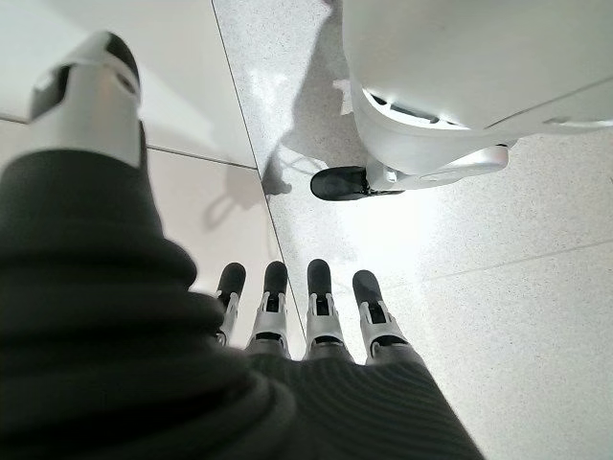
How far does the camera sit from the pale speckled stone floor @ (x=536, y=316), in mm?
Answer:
576mm.
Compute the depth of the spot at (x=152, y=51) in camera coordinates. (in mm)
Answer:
260mm.
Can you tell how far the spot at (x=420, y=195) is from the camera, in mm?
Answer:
574mm.
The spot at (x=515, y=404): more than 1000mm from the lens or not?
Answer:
No.
